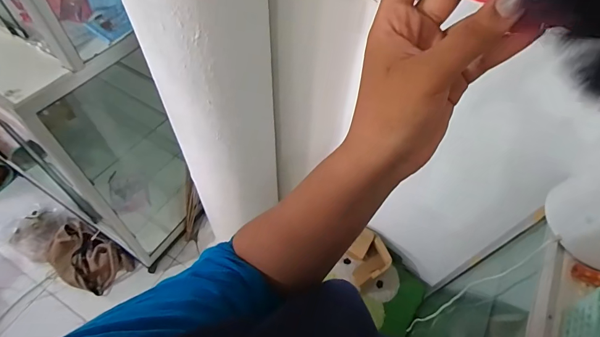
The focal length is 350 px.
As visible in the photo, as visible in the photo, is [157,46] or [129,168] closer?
[157,46]

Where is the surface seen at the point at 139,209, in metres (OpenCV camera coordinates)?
(-0.645, 0.165, 1.402)

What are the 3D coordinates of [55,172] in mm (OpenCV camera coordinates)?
(-839, 14, 1194)

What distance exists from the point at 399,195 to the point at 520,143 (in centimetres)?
45.0

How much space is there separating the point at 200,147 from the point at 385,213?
2.195ft

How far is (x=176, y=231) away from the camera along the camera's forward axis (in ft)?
4.99

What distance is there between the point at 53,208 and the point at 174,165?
683 mm

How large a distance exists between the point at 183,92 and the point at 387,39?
0.64 meters

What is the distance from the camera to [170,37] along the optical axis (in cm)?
63.5

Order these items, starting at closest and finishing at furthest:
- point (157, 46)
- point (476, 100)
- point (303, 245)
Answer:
point (303, 245) → point (157, 46) → point (476, 100)

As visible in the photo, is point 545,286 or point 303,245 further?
point 545,286

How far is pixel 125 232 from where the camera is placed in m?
1.37

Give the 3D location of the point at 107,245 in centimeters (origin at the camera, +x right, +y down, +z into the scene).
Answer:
(-79.7, 32.1, 144.4)

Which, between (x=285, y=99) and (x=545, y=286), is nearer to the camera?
(x=545, y=286)

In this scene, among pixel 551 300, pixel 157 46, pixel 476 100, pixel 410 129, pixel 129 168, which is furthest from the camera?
pixel 129 168

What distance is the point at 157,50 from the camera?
0.68 m

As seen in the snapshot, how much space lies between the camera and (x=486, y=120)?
777 mm

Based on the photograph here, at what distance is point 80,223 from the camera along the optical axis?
5.247 ft

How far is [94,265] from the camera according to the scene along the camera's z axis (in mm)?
1464

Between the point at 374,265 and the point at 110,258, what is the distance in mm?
1093

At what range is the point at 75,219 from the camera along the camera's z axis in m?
1.61

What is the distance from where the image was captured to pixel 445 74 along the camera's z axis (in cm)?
20.2

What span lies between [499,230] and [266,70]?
0.71 metres
